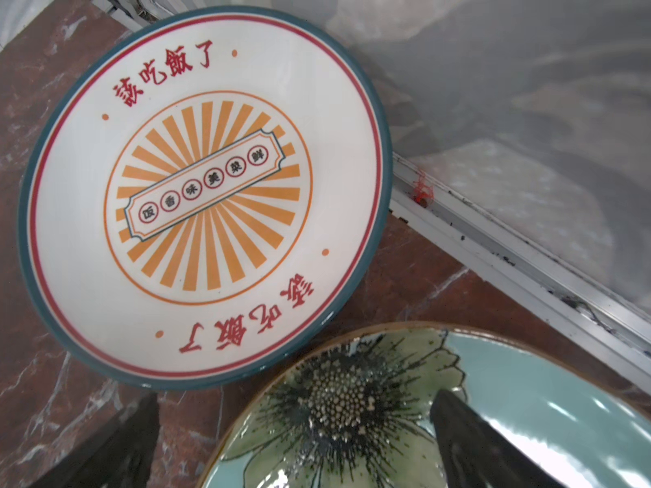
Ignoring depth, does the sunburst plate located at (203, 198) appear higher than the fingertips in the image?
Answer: Yes.
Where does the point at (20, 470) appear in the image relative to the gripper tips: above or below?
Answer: The point at (20, 470) appears below the gripper tips in the image.
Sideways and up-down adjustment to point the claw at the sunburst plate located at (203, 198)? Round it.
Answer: 5 cm left and 4 cm up.
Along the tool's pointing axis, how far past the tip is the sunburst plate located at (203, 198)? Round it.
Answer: About 9 cm along the axis.
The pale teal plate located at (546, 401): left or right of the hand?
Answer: Hmm, right.
